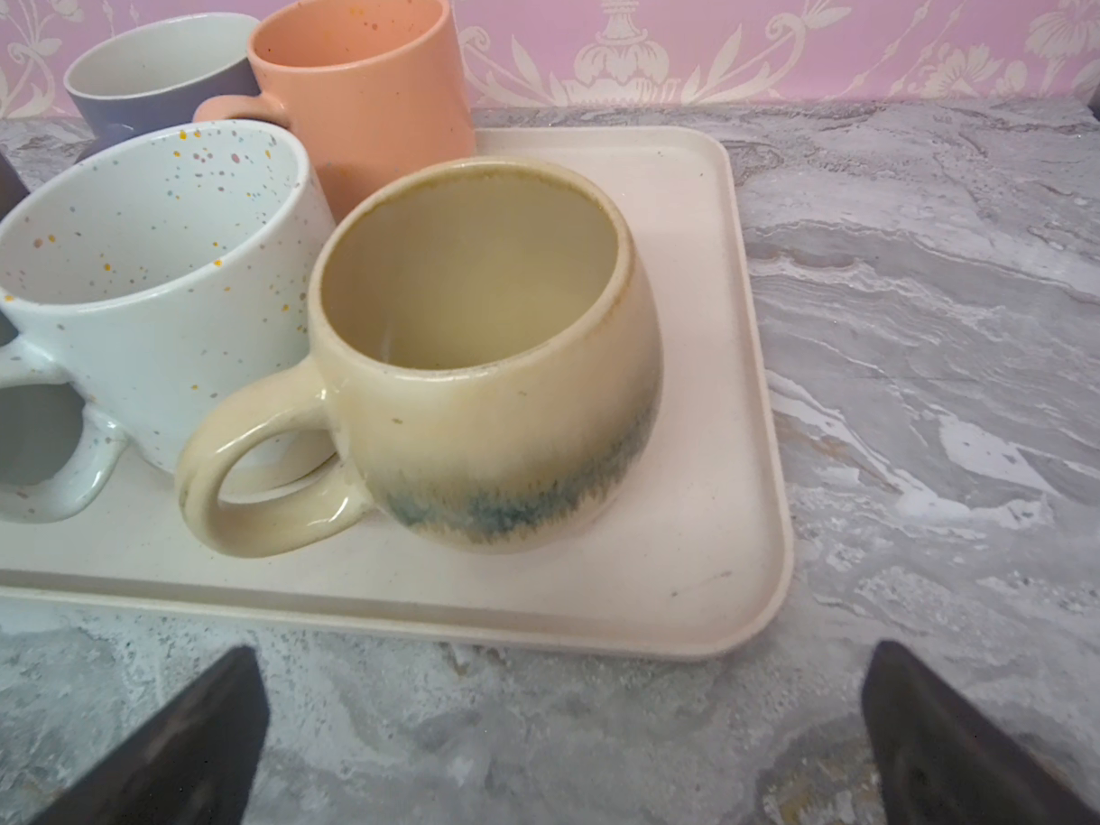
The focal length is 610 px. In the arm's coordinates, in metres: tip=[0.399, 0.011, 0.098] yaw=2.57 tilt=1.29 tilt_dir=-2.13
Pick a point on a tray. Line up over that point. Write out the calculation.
Tray: pixel (665, 579)
Spot straight below the gripper: (578, 815)
Gap right in the picture: about 0.029 m
Gap up in the picture: about 0.054 m
Picture right, in the arm's axes = (cos(yaw), sin(yaw)) = (cos(2.57), sin(2.57)) = (-0.841, 0.541)
Picture up, in the arm's axes = (-sin(yaw), cos(yaw)) = (-0.541, -0.841)
Move = gap right * picture right + gap up * picture up = 0.029 * (-0.841, 0.541) + 0.054 * (-0.541, -0.841) = (-0.054, -0.030) m
Goal = tip + move = (0.399, 0.011) + (-0.054, -0.030) = (0.345, -0.019) m
Length of the move = sqrt((-0.054)^2 + (-0.030)^2) = 0.062 m
Lined up before moving (within 0.02 m)? 0.062 >= 0.02, so no
